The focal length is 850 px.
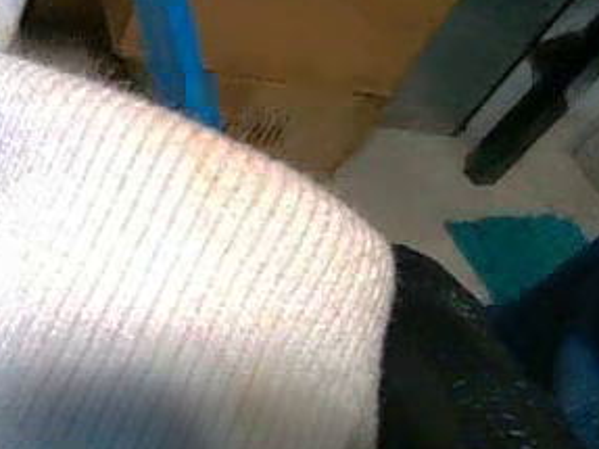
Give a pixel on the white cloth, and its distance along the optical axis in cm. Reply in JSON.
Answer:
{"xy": [109, 314], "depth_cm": 5.6}

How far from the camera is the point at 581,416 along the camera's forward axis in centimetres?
42.1

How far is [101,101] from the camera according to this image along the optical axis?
5.8 centimetres

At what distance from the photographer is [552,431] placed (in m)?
0.065

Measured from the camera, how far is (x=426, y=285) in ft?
0.248

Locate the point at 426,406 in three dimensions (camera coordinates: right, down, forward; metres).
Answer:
(0.009, 0.013, 0.064)

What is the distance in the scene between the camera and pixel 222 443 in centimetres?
5.9

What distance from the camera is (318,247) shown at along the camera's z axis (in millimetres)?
61

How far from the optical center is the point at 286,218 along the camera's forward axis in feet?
0.198

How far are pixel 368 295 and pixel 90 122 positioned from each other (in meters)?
0.024

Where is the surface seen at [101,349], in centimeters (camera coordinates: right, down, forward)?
(-1.3, 0.9, 5.6)

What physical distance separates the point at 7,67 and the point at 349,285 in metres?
0.030

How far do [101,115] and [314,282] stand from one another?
0.019 meters

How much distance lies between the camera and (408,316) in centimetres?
7.1

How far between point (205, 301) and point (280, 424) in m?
0.011
